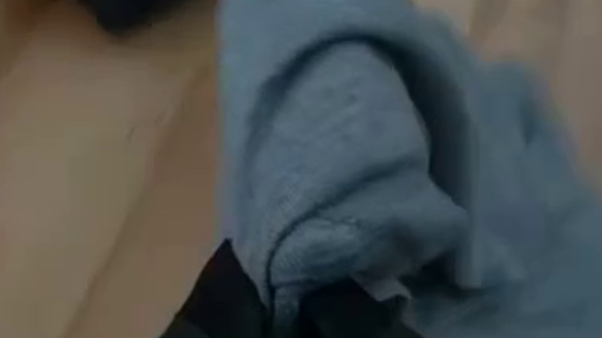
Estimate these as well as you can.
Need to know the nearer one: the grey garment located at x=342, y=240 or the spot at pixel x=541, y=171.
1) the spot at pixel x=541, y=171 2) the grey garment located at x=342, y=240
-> 2)
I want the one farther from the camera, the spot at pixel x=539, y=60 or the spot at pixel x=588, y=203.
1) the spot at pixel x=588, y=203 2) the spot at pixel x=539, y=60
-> 2)
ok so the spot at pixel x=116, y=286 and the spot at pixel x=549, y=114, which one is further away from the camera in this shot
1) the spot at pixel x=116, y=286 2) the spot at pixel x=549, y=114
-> 2)
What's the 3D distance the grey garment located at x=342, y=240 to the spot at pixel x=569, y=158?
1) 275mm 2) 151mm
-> 1)
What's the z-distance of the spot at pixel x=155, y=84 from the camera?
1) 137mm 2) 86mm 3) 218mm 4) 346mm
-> 4)
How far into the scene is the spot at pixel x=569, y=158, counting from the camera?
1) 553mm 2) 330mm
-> 2)
